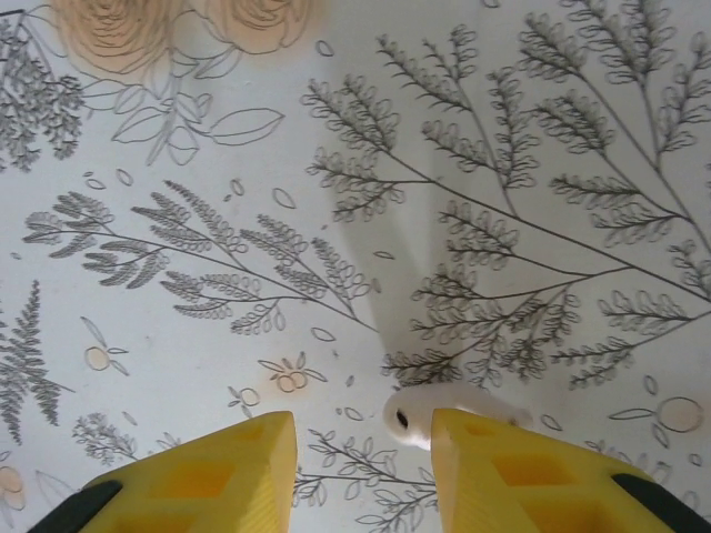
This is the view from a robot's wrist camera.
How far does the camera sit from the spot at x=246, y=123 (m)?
approx. 0.110 meters
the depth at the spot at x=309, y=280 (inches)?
approx. 4.5 inches
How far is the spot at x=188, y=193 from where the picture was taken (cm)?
approx. 11.7 centimeters
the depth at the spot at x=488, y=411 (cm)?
approx. 10.8 centimeters
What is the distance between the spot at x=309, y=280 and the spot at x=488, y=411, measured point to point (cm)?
approx. 5.6 centimeters
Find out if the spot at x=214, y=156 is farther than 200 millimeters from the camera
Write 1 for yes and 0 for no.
0
